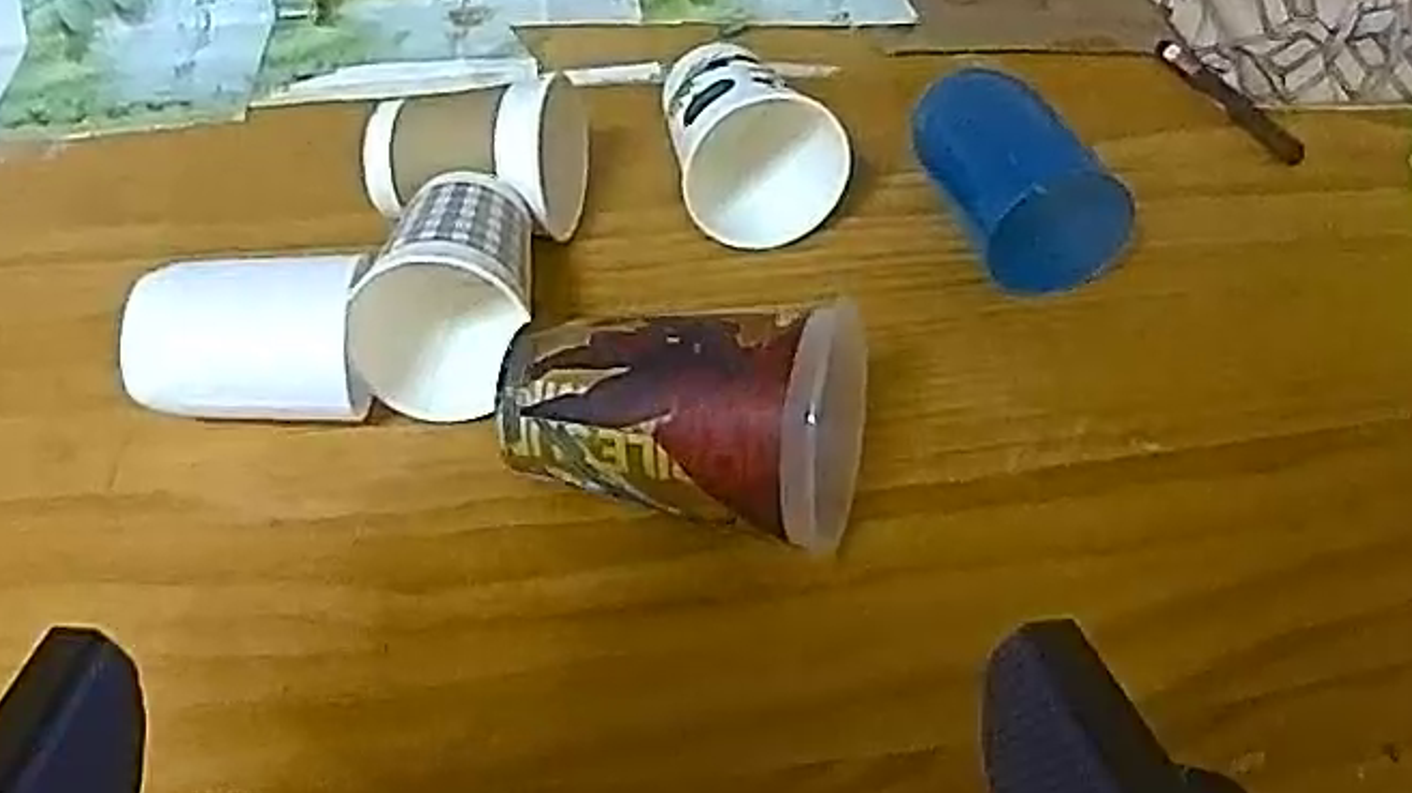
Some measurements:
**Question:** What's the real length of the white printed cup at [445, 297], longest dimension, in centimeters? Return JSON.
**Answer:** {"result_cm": 9.8}

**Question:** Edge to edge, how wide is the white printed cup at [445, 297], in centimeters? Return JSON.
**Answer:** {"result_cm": 5.9}

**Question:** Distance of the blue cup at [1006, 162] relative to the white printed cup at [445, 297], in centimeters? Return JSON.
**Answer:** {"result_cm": 23.6}

